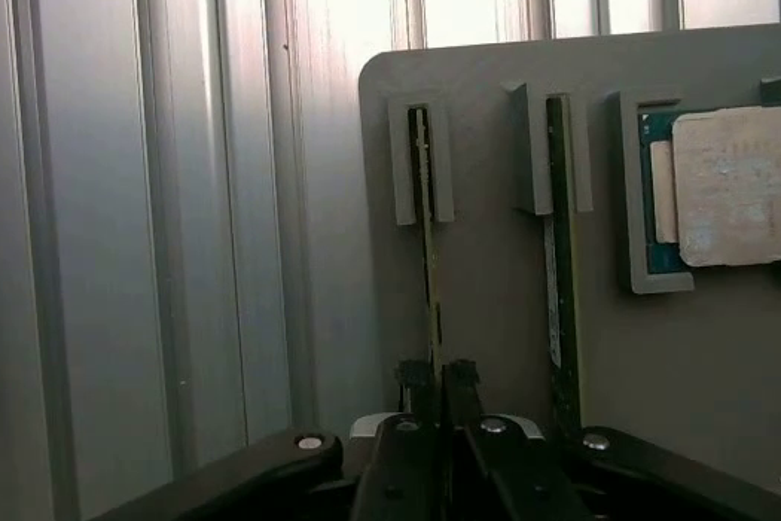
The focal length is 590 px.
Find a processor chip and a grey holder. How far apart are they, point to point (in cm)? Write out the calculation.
Processor chip: at (743, 185), depth: about 15.9 cm
Grey holder: at (702, 383), depth: about 17.5 cm
Gap in the image plane: about 6.0 cm
Depth gap = 17.5 - 15.9 = 1.6 cm
Distance = sqrt(gap in the image plane^2 + depth gap^2) = sqrt(6.0^2 + 1.6^2) = 6.2 cm
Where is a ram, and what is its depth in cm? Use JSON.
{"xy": [427, 221], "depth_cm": 15.0}
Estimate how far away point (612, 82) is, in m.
0.172
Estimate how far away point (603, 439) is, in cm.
9.9
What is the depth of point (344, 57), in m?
0.182
